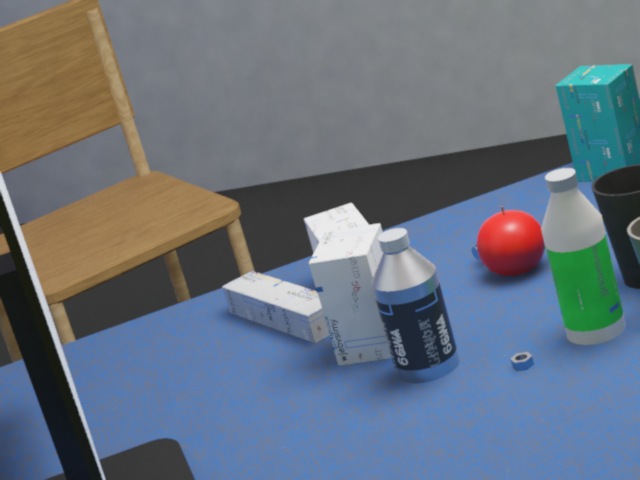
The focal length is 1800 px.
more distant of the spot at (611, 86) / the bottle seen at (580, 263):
the spot at (611, 86)
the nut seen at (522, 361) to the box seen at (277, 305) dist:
0.34 m
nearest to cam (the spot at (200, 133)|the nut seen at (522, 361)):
the nut seen at (522, 361)
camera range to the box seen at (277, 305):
2.03 m
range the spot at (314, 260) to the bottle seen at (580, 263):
0.28 m
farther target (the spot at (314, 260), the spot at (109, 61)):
the spot at (109, 61)
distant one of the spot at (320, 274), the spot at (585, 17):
the spot at (585, 17)
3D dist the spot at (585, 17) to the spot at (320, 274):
2.77 m
